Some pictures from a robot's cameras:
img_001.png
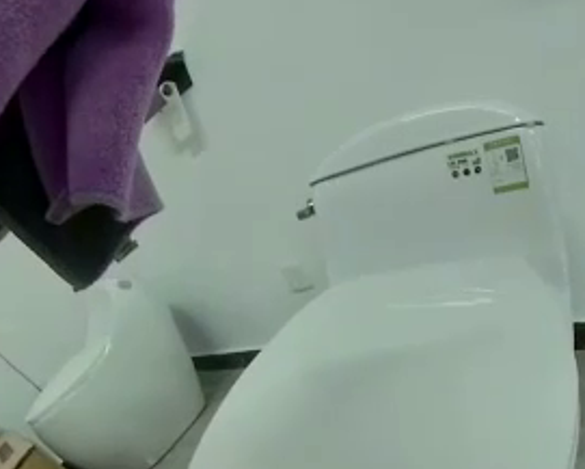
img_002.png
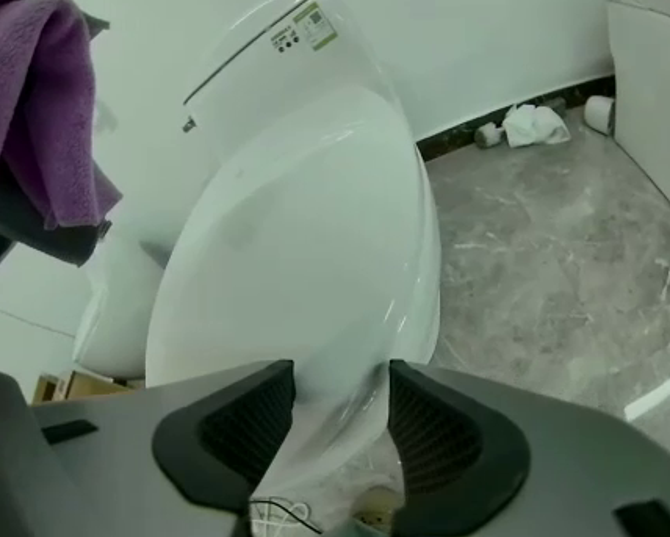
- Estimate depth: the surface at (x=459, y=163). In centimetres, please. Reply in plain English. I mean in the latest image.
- The depth is 69.6 cm.
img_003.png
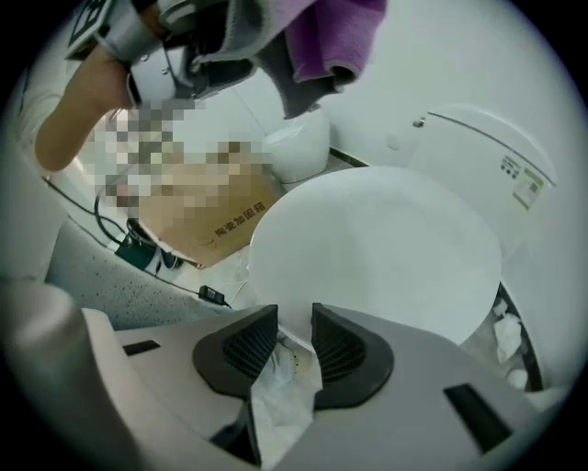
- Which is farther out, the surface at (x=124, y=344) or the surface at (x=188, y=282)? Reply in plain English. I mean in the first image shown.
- The surface at (x=188, y=282) lies farther out.
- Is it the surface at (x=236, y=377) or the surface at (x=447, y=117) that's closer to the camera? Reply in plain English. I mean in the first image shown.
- The surface at (x=447, y=117) is nearer the lens.
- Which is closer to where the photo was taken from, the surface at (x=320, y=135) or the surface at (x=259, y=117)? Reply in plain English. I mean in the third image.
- Going with the surface at (x=320, y=135).
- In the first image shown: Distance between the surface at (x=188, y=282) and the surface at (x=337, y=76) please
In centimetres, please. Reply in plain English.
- I'd say 94.3 cm.
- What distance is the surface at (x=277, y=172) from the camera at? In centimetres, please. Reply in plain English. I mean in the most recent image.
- 117.8 cm, roughly.
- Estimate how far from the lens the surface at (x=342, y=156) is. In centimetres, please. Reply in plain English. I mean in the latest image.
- Maybe 123.6 cm.
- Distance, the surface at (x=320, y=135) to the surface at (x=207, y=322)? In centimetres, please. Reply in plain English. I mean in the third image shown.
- About 125.1 cm, straight-line.
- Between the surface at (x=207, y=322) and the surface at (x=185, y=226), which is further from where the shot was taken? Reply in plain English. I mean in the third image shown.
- Probably the surface at (x=185, y=226).
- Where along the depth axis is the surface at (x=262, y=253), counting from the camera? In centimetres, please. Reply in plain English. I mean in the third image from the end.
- About 110.3 cm.
